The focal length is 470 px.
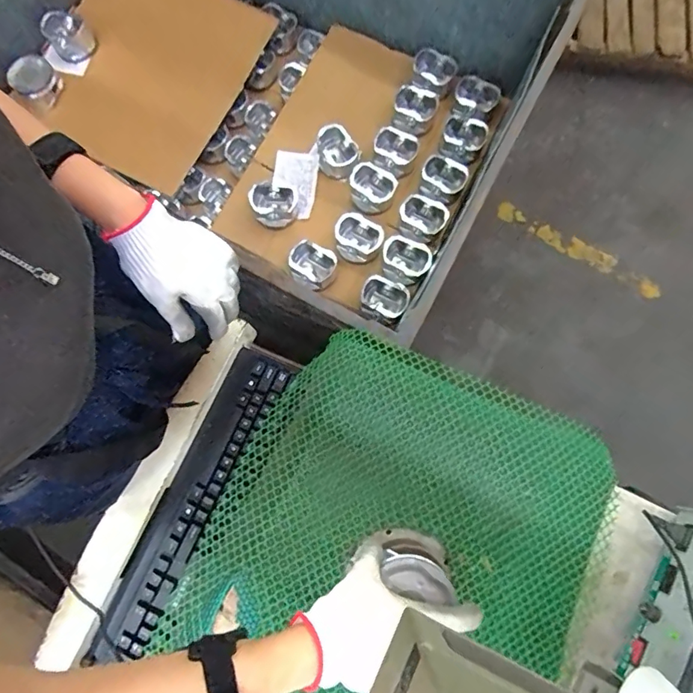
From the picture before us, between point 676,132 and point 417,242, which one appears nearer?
point 417,242

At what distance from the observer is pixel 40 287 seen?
27.4cm

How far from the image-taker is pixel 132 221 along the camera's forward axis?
428 mm

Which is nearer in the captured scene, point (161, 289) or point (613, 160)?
point (161, 289)

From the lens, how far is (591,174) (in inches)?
57.71

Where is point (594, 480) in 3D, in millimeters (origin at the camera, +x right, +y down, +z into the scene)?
(305, 165, 573)

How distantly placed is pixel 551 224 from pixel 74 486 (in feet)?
5.042

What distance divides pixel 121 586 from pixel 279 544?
25.3 centimetres

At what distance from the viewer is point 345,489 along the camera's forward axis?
560 mm

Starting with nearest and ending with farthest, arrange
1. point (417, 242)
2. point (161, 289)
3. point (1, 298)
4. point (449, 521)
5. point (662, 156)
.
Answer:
point (1, 298)
point (161, 289)
point (449, 521)
point (417, 242)
point (662, 156)

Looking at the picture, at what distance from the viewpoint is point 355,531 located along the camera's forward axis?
54.7 cm

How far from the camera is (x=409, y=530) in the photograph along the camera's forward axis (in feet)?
1.833

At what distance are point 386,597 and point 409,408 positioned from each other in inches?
8.60

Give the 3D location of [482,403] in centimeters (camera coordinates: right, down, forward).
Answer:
(16.9, 7.2, 58.1)

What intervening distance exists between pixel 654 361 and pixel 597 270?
13.05 inches

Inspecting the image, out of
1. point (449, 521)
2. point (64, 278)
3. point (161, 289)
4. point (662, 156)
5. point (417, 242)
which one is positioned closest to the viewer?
point (64, 278)

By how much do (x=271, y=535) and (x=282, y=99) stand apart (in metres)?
1.004

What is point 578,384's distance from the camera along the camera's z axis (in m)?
1.526

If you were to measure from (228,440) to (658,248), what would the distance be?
1.414 meters

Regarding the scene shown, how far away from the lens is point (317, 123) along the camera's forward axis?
42.95 inches

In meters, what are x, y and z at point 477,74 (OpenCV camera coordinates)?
(0.295, -0.614, 1.050)

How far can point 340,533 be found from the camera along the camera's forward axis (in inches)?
21.61

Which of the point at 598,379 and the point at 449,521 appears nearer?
the point at 449,521
